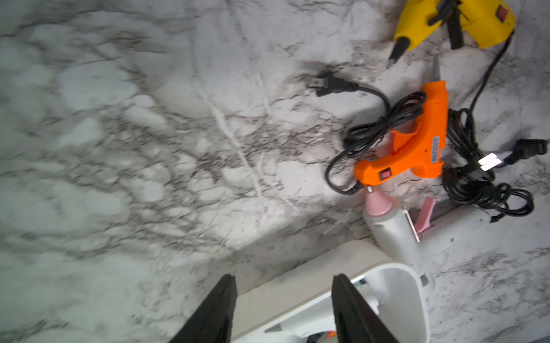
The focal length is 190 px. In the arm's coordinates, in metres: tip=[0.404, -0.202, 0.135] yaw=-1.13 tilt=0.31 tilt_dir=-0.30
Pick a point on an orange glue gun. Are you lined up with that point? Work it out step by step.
Orange glue gun: pixel (417, 147)
Where the gripper would land: (258, 196)
Offset right in the image ≈ 0.171 m
Offset up in the image ≈ 0.048 m
Image right, in the arm's axes = (cos(yaw), sin(yaw)) = (cos(-1.13), sin(-1.13)) = (0.427, -0.904)
Image up, in the arm's axes = (-sin(yaw), cos(yaw)) = (0.904, 0.427)
Move = offset right × image right + offset up × image up = 0.171 × (0.427, -0.904) + 0.048 × (0.904, 0.427) = (0.116, -0.134) m
Target = tip + move = (0.404, -0.202) + (0.116, -0.134) = (0.520, -0.336) m
Length of the move = √(0.116² + (-0.134)²) = 0.177 m
Lined up (within 0.02 m)? 0.177 ≥ 0.02, so no
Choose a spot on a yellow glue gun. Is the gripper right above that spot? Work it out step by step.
Yellow glue gun: pixel (485, 18)
Where the gripper would land: (258, 196)
Offset right in the image ≈ 0.231 m
Offset up in the image ≈ 0.167 m
Image right, in the arm's axes = (cos(yaw), sin(yaw)) = (cos(-1.13), sin(-1.13)) = (0.427, -0.904)
Image up, in the arm's axes = (-sin(yaw), cos(yaw)) = (0.904, 0.427)
Move = offset right × image right + offset up × image up = 0.231 × (0.427, -0.904) + 0.167 × (0.904, 0.427) = (0.250, -0.138) m
Target = tip + move = (0.404, -0.202) + (0.250, -0.138) = (0.654, -0.340) m
Length of the move = √(0.250² + (-0.138)²) = 0.286 m
Lined up (within 0.02 m)? 0.286 ≥ 0.02, so no
